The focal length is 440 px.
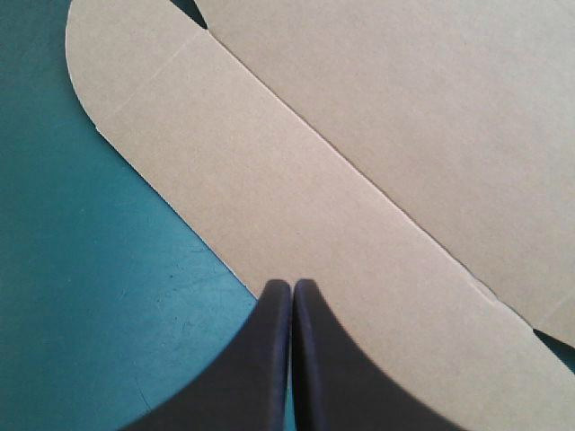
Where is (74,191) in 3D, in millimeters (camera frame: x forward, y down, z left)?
(279, -2, 133)

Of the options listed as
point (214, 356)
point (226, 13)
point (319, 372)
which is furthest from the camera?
point (226, 13)

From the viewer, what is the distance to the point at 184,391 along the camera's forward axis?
6.9 cm

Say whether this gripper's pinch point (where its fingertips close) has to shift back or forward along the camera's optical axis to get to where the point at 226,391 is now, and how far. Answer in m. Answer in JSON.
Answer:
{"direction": "back", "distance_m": 0.053}

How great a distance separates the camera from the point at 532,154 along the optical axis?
305 millimetres

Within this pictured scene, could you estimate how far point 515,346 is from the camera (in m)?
0.258

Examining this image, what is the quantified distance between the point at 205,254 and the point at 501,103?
0.231 metres

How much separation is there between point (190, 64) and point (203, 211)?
4.38 inches

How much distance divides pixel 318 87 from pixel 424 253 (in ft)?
0.451

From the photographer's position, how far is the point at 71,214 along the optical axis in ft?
0.900

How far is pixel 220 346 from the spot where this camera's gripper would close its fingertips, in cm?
14.9

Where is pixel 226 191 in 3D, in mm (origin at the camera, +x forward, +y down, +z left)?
(287, -2, 39)

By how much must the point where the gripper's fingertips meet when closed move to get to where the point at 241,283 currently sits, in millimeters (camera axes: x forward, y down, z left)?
(146, 22, 29)

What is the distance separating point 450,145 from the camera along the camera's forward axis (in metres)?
0.304

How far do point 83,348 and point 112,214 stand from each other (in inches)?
3.10

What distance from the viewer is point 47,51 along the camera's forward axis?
1.021ft

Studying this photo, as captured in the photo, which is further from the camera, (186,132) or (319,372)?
(186,132)

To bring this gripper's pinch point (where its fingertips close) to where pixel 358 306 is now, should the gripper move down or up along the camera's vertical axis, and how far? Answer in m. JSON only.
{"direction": "down", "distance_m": 0.036}

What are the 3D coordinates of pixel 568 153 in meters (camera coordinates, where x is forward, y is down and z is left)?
(0.315, -0.029, -0.198)

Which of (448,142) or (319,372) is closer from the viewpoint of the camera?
(319,372)

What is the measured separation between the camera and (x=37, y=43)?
313 millimetres

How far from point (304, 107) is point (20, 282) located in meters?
0.208

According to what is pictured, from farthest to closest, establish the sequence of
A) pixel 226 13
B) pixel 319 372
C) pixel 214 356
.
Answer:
pixel 226 13 → pixel 214 356 → pixel 319 372

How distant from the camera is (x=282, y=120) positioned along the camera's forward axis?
0.309 m

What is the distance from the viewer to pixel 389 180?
0.294m

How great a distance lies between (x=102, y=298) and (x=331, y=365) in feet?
0.709
